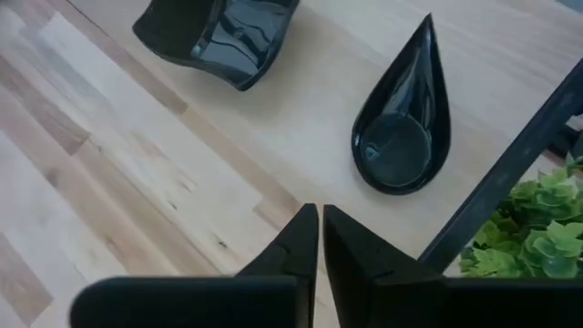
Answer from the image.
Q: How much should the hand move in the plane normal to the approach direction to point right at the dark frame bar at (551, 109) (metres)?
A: 0.134 metres to the right and 0.027 metres up
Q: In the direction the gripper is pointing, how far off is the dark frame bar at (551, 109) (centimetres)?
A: 6.9 centimetres
